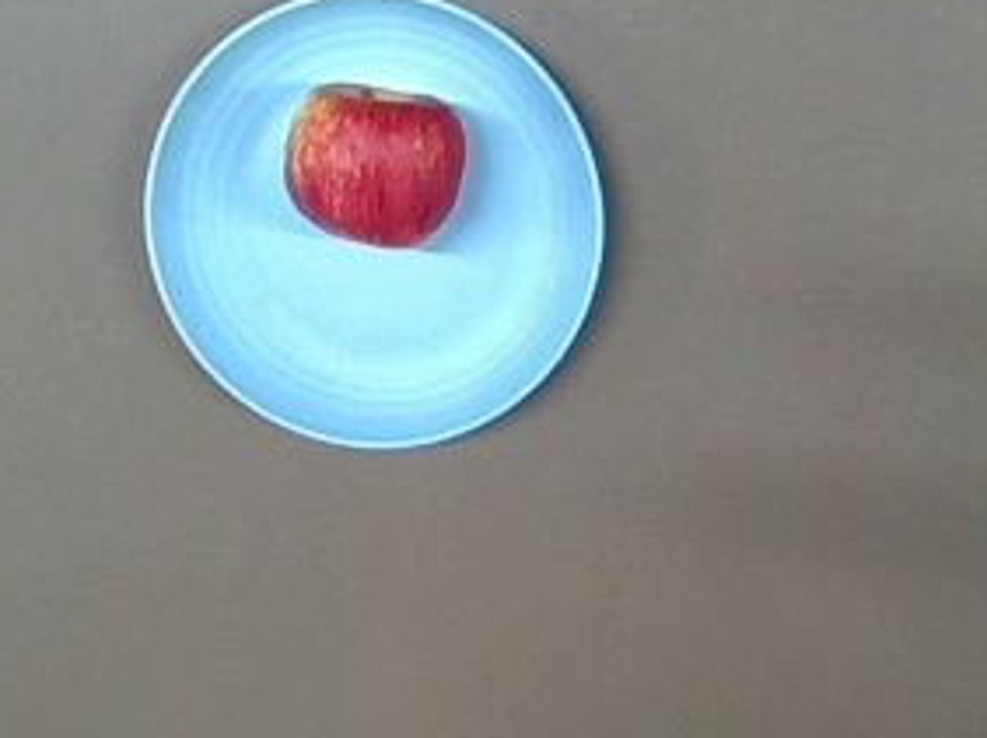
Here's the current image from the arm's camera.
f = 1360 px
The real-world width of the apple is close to 7.0 cm.
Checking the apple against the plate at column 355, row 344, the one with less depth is the apple.
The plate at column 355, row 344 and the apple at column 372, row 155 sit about 11.2 cm from each other.
